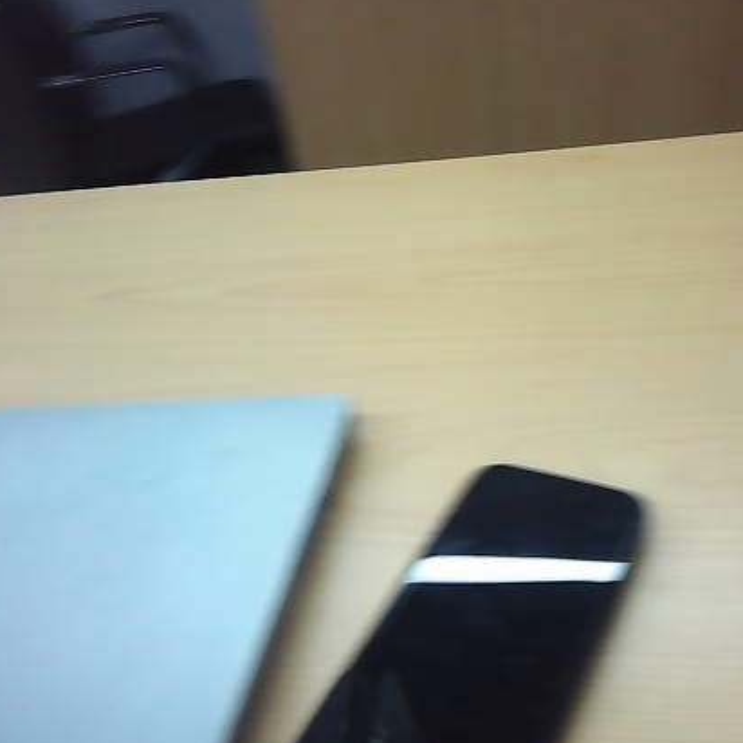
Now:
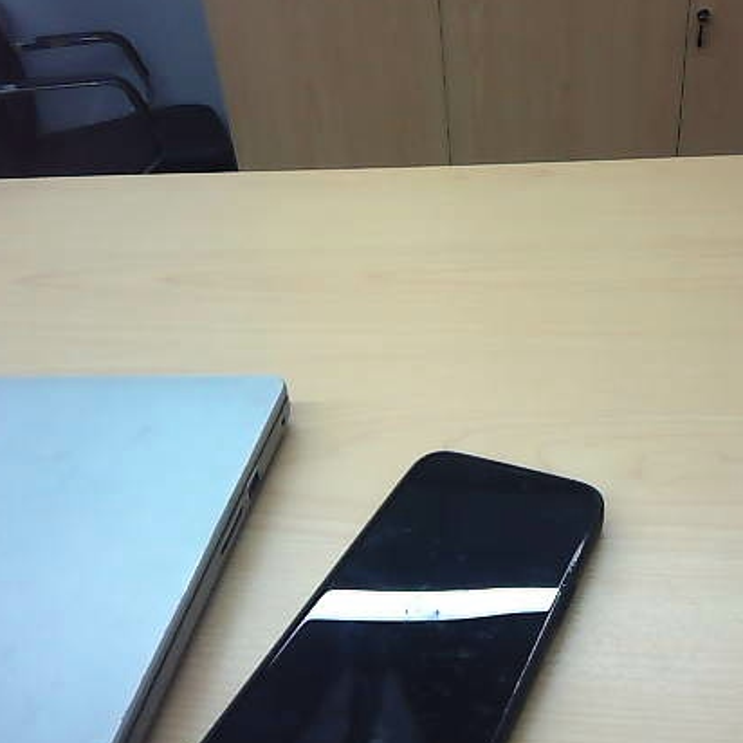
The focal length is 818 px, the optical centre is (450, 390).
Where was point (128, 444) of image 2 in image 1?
[215, 466]
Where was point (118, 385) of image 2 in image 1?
[201, 408]
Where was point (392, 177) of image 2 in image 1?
[439, 171]
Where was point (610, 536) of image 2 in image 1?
[655, 540]
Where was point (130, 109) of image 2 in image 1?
[179, 89]
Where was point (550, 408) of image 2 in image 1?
[596, 413]
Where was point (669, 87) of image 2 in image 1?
[721, 30]
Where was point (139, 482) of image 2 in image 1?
[228, 503]
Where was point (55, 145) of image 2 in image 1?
[113, 130]
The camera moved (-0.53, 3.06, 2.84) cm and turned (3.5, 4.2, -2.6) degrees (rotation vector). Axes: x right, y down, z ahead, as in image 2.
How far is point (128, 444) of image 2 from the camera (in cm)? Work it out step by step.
Match in image 1: (215, 466)
Lens distortion: small
With the camera's turn undone = (215, 466) rotated by (-3.5, -4.2, 2.6) degrees = (142, 507)
Parallax in y = 507 - 444 = 63 px
Pixels from centre = 507 - 390 = 117 px
Depth = (focal length * move down - pixels from centre * move ahead) / parallax = (818 * 3.06 - 117 * 2.84) / 63 = (2503.08 - 332.28) / 63 = 2170.8 / 63 = 34.5 cm
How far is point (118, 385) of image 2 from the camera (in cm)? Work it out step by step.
Match in image 1: (201, 408)
Lens distortion: small
With the camera's turn undone = (201, 408) rotated by (-3.5, -4.2, 2.6) degrees = (131, 446)
Parallax in y = 446 - 385 = 61 px
Pixels from centre = 446 - 390 = 56 px
Depth = (focal length * move down - pixels from centre * move ahead) / parallax = (818 * 3.06 - 56 * 2.84) / 61 = (2503.08 - 159.04) / 61 = 2344.04 / 61 = 38.4 cm
